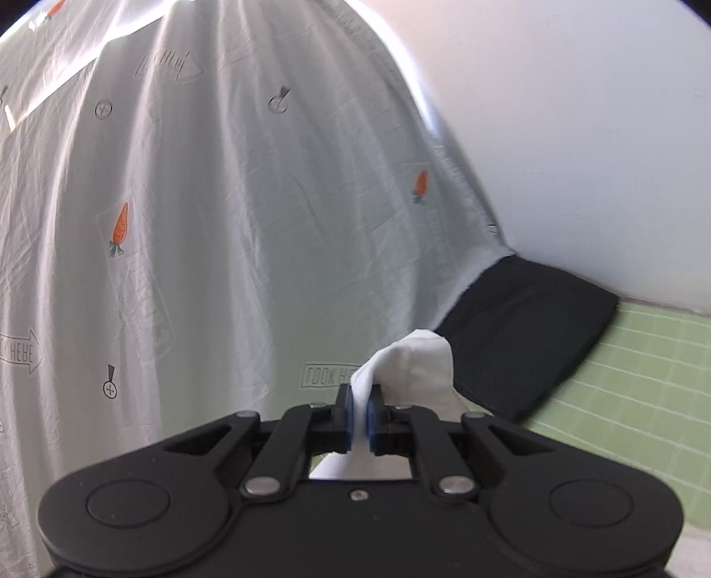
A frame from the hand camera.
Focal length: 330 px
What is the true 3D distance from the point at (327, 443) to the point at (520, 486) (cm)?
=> Approx. 5.8 cm
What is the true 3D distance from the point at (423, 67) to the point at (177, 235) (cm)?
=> Approx. 44.9 cm
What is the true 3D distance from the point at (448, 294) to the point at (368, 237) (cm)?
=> Approx. 17.1 cm
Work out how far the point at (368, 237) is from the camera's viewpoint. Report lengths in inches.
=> Approx. 19.5 in
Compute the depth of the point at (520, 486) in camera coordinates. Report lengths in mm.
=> Approx. 52 mm
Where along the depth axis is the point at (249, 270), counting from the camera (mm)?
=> Approx. 460 mm
